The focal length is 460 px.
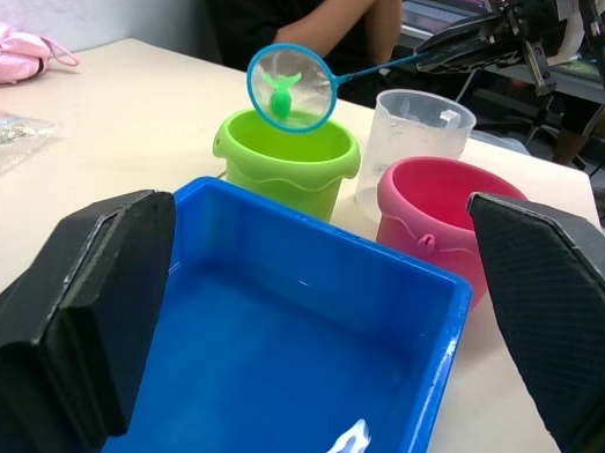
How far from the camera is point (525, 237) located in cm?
7.8

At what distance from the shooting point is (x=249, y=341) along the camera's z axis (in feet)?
0.979

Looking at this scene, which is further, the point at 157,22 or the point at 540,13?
the point at 157,22

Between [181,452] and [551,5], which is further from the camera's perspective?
[551,5]

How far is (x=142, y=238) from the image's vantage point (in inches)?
3.03

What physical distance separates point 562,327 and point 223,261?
0.290 metres

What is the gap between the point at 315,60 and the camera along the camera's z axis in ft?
1.145

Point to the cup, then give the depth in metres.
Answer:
[417,128], 0.402 metres

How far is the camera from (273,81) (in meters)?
0.361

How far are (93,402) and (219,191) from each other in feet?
0.843

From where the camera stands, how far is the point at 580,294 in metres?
0.065

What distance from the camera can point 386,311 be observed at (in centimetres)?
29.3

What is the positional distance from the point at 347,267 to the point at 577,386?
0.756 feet

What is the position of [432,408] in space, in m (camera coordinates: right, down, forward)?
(0.059, 0.083, 0.207)

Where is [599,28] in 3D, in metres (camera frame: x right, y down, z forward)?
(0.206, -0.137, 0.312)

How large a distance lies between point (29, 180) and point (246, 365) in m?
0.300

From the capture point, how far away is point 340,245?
0.293m

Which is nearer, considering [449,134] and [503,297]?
[503,297]
